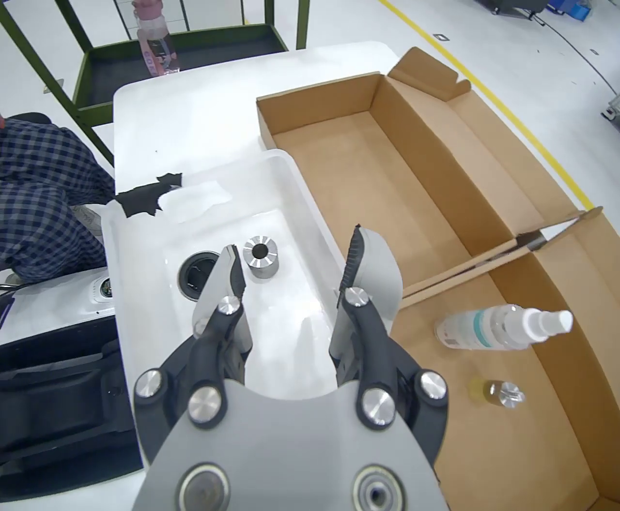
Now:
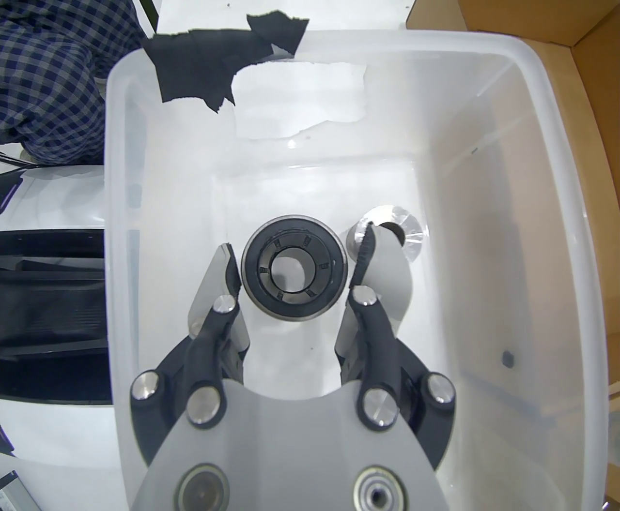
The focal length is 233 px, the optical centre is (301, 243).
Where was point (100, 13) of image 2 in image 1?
[67, 163]
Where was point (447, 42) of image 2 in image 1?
[247, 160]
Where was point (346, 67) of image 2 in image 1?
[207, 182]
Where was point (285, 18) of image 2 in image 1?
[172, 175]
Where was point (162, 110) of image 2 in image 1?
[127, 221]
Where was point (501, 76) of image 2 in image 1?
[282, 164]
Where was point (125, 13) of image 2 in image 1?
[86, 159]
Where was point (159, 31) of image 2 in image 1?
[116, 175]
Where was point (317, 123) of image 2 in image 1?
[210, 206]
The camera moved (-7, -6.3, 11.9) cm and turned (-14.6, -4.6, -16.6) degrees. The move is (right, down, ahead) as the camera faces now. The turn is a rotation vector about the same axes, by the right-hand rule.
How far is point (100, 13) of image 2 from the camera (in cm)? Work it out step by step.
In image 1: (67, 163)
Lens distortion: too large to triangulate
Depth by eye ≈ 32.7 cm
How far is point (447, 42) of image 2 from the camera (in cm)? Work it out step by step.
In image 1: (247, 160)
Lens distortion: too large to triangulate
Depth by eye ≈ 9.8 cm
